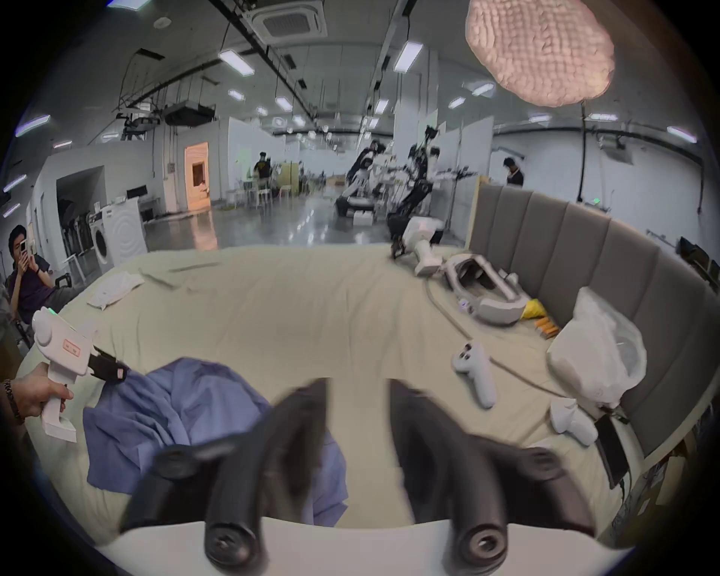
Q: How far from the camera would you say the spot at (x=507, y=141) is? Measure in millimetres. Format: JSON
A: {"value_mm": 5373}
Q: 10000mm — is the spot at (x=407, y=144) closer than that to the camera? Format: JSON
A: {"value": true}
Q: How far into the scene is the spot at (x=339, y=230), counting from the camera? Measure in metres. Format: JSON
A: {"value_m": 2.938}
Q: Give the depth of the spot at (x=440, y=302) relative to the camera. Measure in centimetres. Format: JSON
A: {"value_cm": 54.5}
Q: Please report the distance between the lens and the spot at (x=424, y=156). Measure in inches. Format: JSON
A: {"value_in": 80.5}
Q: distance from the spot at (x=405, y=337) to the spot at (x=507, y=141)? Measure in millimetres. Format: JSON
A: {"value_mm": 9158}
